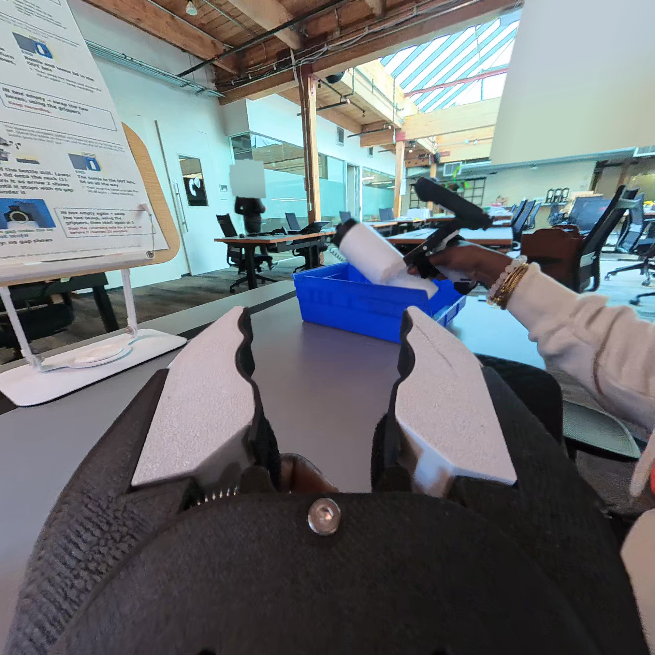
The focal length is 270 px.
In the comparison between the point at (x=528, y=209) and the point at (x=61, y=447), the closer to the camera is the point at (x=61, y=447).
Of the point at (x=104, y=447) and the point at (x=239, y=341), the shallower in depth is the point at (x=104, y=447).
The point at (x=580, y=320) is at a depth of 34.1 centimeters.
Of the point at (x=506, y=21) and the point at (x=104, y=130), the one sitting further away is the point at (x=506, y=21).
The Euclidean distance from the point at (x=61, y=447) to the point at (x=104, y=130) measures 46.3 centimeters.
